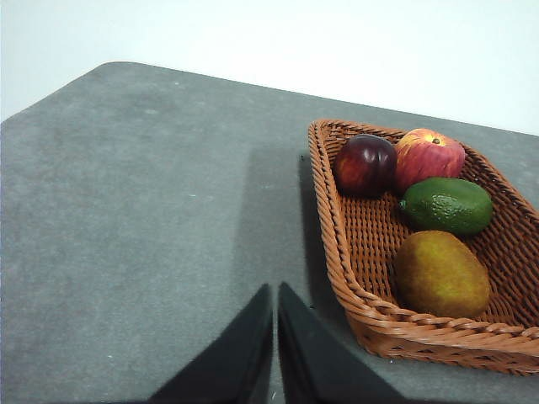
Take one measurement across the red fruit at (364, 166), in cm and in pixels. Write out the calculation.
Actual span ≈ 6.1 cm
Endpoints: (362, 195), (367, 135)
Span in pixels = sqrt((367 - 362)^2 + (195 - 135)^2) = 60 px
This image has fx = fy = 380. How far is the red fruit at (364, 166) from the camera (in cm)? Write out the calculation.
Depth = focal length * actual span / span in pixels = 380 * 6.1 / 60 = 38.6 cm
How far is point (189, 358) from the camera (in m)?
0.229
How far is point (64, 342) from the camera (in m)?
0.223
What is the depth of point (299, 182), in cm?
43.1
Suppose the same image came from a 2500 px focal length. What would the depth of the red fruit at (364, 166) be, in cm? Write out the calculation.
Depth = focal length * actual span / span in pixels = 2500 * 6.1 / 60 = 254.2 cm
